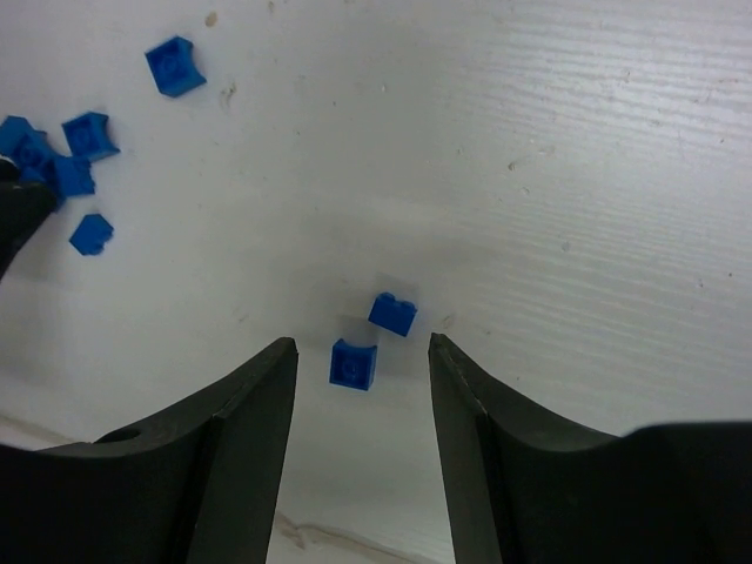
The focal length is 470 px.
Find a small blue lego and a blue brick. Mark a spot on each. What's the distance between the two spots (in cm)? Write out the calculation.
Small blue lego: at (354, 363), depth ~ 17.8 cm
Blue brick: at (85, 132), depth ~ 18.4 cm
Gap across the image ~ 14.2 cm
Depth gap = 18.4 - 17.8 = 0.6 cm
Distance = sqrt(gap across the image**2 + depth gap**2) = sqrt(14.2**2 + 0.6**2) = 14.2 cm
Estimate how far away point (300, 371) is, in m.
0.193
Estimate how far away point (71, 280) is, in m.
0.210
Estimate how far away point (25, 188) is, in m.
0.179
